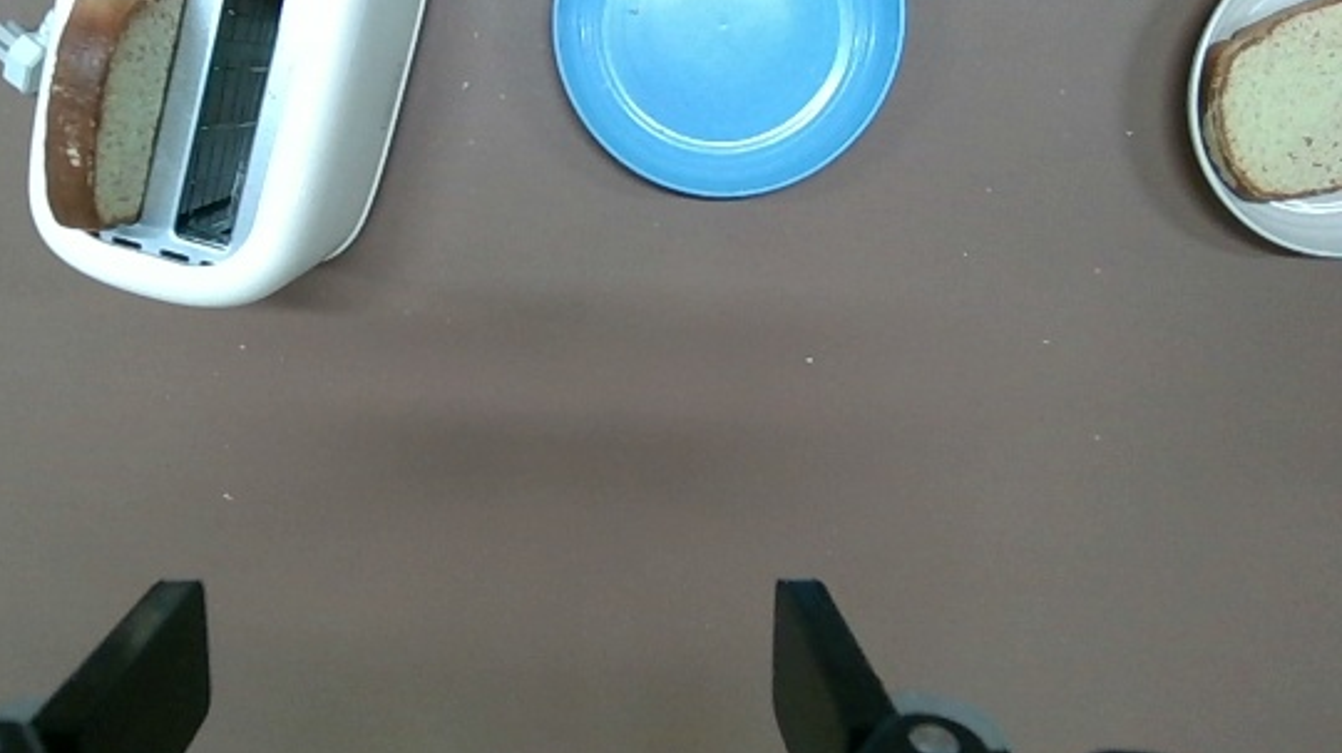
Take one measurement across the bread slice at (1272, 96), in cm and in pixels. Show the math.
Actual span ≈ 10.6 cm
Edges: (1272, 16), (1272, 200)
Span in the image = 200 - 16 = 184 px
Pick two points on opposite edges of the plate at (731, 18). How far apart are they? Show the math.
Actual span ≈ 19.7 cm
Edges: (555, 18), (903, 18)
Span in the image = 903 - 555 = 348 px
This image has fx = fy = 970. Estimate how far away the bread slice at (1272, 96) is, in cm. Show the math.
Depth = focal length × actual span / span in the image = 970 × 10.6 / 184 = 55.9 cm
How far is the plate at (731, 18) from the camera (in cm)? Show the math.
Depth = focal length × actual span / span in the image = 970 × 19.7 / 348 = 54.9 cm
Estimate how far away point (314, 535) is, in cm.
62.2
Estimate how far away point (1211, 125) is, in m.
0.552
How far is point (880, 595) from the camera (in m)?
0.623
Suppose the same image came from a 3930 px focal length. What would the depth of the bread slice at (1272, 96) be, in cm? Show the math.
Depth = focal length × actual span / span in the image = 3930 × 10.6 / 184 = 226.4 cm
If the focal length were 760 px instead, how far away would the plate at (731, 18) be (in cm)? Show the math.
Depth = focal length × actual span / span in the image = 760 × 19.7 / 348 = 43.0 cm
